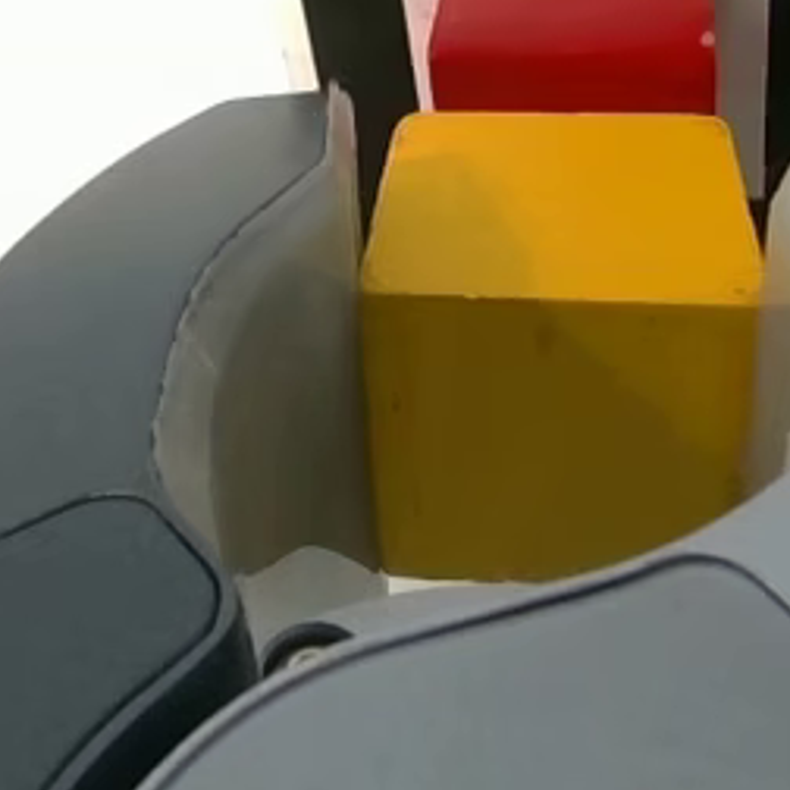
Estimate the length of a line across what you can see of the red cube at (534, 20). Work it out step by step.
Actual span: about 4.0 cm
Edge pixels: (434, 20), (716, 20)
Span in the image = 716 - 434 = 282 px
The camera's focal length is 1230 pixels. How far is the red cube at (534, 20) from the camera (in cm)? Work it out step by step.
Depth = focal length * actual span / span in the image = 1230 * 4.0 / 282 = 17.4 cm
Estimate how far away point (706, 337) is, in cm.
11.3
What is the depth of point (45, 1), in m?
0.23
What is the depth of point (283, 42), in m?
0.22
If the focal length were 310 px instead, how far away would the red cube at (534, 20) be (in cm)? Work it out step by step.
Depth = focal length * actual span / span in the image = 310 * 4.0 / 282 = 4.4 cm
